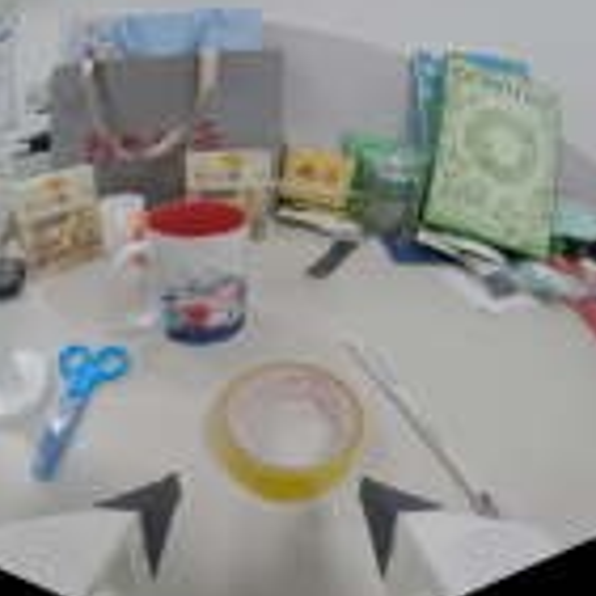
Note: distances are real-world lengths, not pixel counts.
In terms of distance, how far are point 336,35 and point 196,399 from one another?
1.815 feet

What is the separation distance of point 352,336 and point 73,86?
1.488ft

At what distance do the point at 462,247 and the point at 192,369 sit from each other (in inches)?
15.10

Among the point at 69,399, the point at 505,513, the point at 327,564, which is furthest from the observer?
the point at 69,399

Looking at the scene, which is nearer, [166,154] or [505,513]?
[505,513]

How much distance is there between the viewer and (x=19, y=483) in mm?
156

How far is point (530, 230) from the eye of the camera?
45.6cm

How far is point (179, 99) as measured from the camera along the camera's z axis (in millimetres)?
376

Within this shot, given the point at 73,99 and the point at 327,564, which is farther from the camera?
the point at 73,99

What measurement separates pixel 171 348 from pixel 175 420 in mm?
74

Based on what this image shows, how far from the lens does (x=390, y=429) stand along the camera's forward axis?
0.237 meters

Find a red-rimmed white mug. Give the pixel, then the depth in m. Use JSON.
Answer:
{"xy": [192, 268], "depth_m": 0.251}

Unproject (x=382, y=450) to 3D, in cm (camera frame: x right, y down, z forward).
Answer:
(5.7, 9.8, 22.2)

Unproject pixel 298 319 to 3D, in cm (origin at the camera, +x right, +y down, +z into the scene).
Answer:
(0.0, 1.9, 33.3)

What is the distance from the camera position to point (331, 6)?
44.9cm

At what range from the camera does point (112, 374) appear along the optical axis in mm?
242

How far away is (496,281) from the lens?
17.00 inches

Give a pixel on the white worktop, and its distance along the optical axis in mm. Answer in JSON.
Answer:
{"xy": [488, 378], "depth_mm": 288}

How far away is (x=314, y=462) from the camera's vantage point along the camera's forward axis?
0.688 ft
